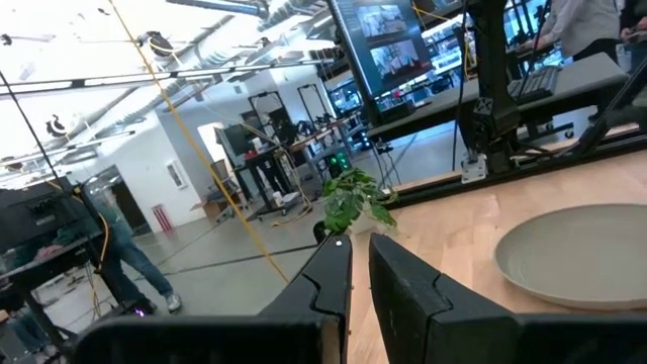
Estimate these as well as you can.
The distance from the camera to the grey plate @ (571,256) comes out to 15 inches.
The off-center distance of the grey plate @ (571,256) from the gripper centerline is 11 inches to the right.
Pointing the TCP at the grey plate @ (571,256) means moving it in the image down.
